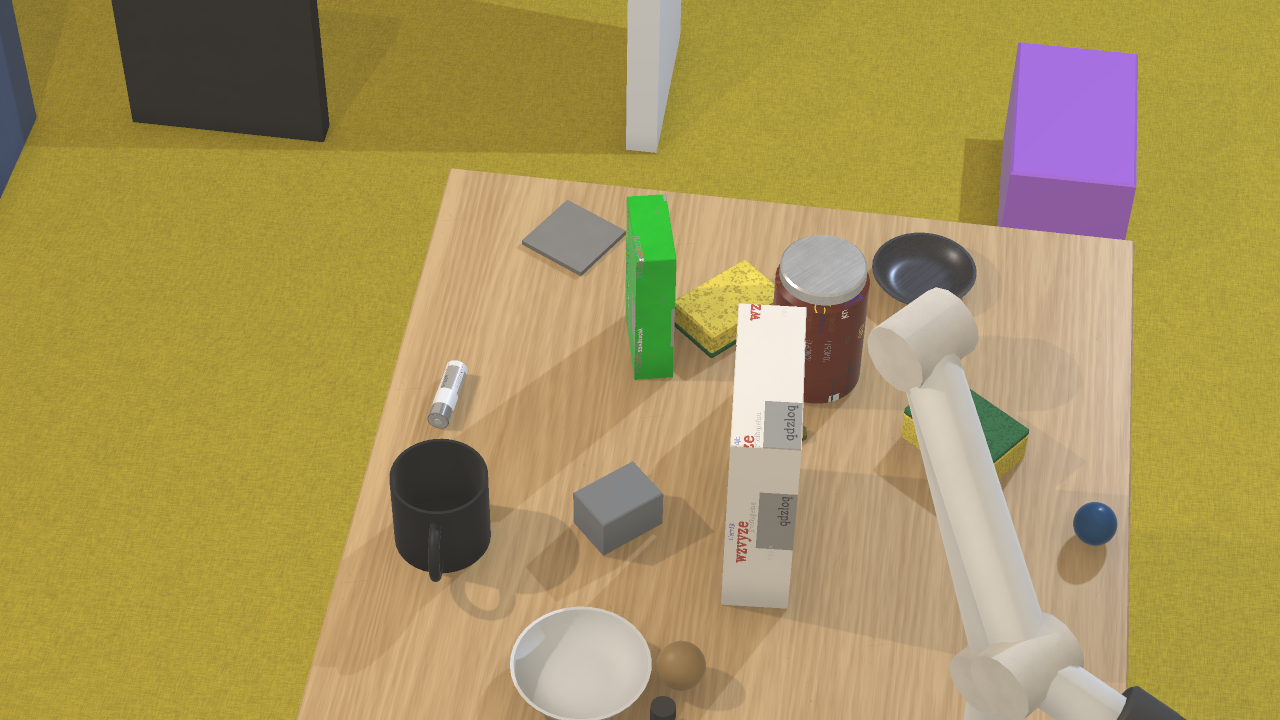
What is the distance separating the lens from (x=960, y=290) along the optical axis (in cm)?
253.9

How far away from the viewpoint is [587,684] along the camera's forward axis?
7.279ft

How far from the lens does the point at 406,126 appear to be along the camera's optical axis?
4051 millimetres

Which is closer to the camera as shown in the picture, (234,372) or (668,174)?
(234,372)

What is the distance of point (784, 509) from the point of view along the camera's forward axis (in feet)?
7.155

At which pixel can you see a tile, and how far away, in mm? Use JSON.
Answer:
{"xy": [573, 237], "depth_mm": 2589}

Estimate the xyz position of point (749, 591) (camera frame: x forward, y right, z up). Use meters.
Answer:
(2.267, 0.096, -0.204)

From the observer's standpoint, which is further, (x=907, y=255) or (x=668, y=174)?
(x=668, y=174)

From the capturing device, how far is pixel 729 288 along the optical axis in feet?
8.225

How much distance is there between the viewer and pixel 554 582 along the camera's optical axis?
2299 millimetres

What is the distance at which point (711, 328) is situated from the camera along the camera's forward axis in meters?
2.470

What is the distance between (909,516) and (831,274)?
0.233 metres

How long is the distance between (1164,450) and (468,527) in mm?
1609

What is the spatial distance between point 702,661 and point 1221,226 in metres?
1.965

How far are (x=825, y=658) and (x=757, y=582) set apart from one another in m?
0.089

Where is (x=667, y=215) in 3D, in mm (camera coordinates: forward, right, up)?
(2389, 26, 134)

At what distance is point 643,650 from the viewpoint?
2219mm

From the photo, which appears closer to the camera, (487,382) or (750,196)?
(487,382)
